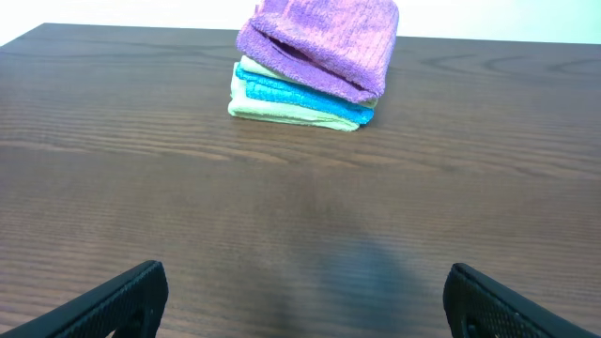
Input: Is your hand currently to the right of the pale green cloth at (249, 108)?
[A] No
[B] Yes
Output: [B]
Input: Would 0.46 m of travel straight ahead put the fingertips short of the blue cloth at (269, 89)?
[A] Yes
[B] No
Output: [B]
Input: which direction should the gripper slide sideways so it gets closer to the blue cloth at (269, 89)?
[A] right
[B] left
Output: [B]
